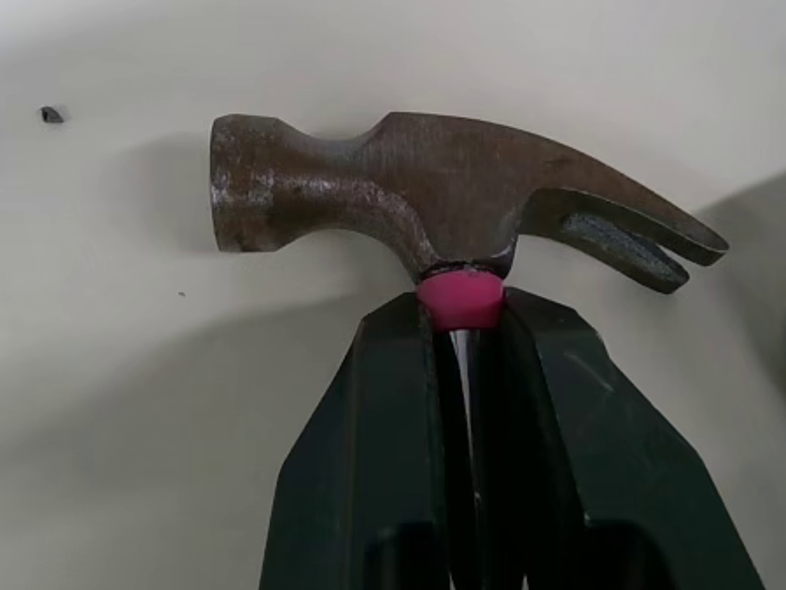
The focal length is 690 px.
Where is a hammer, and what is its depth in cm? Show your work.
Pixel: (433, 181)
Endpoints: (212, 207), (721, 239)
Span in pixels = sqrt((721 - 212)**2 + (239 - 207)**2) = 510 px
True span ~ 7.8 cm
Distance = focal length * true span / span in pixels = 690 * 7.8 / 510 = 10.6 cm
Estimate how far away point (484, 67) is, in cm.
13.6
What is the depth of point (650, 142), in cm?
12.7
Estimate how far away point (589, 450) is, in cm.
6.3
